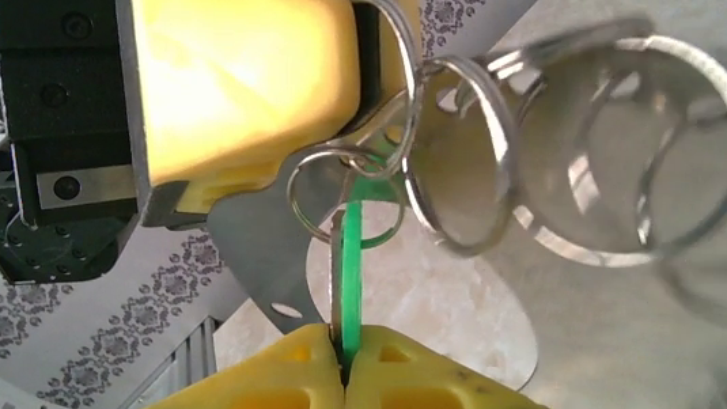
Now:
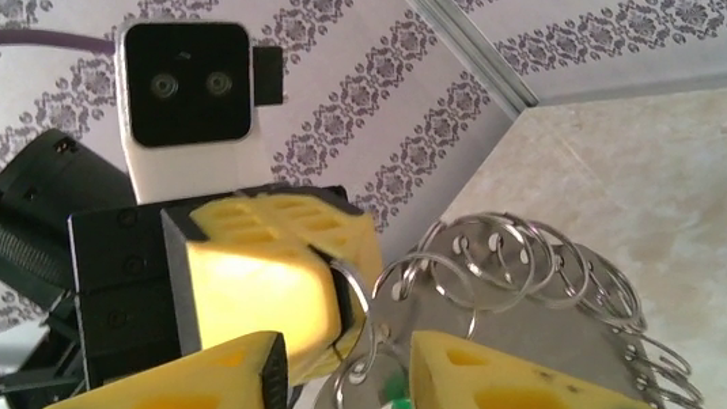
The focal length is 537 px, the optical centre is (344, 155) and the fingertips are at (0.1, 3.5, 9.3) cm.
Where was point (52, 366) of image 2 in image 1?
[4, 171]
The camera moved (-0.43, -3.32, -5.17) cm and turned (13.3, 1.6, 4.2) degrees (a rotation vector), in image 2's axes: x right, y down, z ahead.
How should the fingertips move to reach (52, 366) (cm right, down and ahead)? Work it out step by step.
Same point in image 1: (4, 171)
Lens distortion: small
Corrected for the turn = (4, 171) rotated by (-13.3, -1.6, -4.2) degrees = (-25, 328)
Parallax in x = -25 - 52 = -77 px
Pixels from centre = -25 - 344 = -369 px
Depth = (focal length · move right - pixels from centre · move ahead) / parallax = (537 · (-0.43) - (-369) · (-5.17)) / (-77) = (-230.91 - 1907.73) / (-77) = -2138.64 / (-77) = 27.8 cm
Right of the camera ≈ -15.3 cm
Down from the camera ≈ 11.1 cm
Offset = (right, down, depth) - fingertips = (-15.3, 11.1, 27.8) - (0.1, 3.5, 9.3) = (-15.4, 7.6, 18.5) cm
Between the fingers? no
